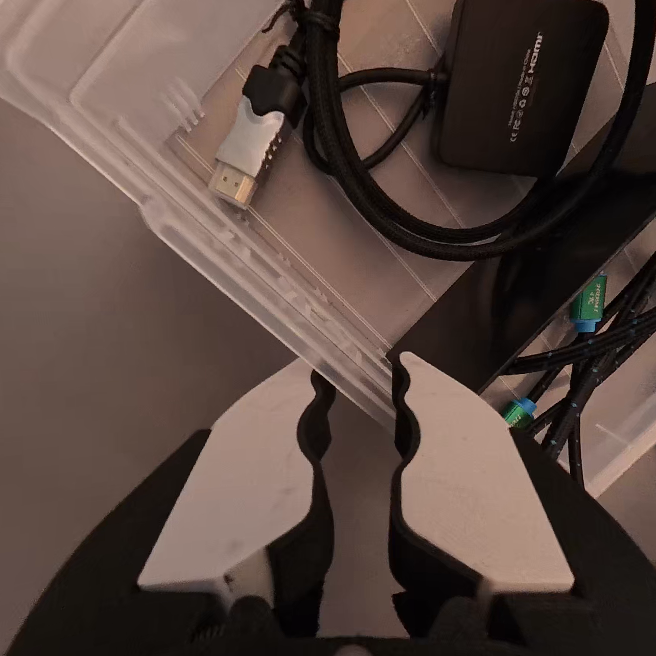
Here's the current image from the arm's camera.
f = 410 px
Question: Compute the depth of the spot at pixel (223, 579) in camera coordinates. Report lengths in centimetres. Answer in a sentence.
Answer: The spot at pixel (223, 579) is at a depth of 6.0 centimetres.

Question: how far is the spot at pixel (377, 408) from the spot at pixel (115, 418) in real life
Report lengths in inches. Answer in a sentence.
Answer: A string stretched from the spot at pixel (115, 418) to the spot at pixel (377, 408) would measure 5.6 inches.

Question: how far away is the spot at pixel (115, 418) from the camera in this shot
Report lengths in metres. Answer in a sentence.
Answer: The distance from the camera to the spot at pixel (115, 418) is 0.202 metres.

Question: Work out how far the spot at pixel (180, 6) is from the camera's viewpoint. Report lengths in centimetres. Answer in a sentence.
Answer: The spot at pixel (180, 6) appears at a camera distance of 12.7 centimetres.

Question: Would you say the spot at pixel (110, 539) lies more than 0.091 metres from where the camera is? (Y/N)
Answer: N

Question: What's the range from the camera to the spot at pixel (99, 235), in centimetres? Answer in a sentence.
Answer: The spot at pixel (99, 235) lies at roughly 18.3 centimetres from the camera.

